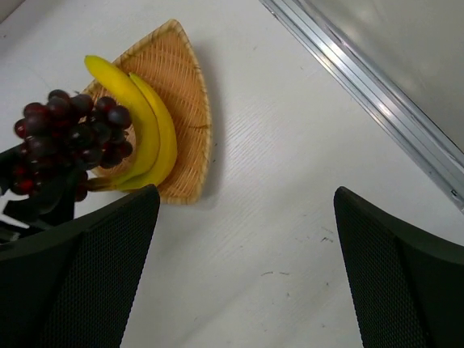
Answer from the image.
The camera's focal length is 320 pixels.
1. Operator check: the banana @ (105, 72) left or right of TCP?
left
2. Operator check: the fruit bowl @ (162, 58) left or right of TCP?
left
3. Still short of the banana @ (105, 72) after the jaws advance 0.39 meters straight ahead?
No.
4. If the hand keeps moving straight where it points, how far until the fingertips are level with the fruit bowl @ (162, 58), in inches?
10.9
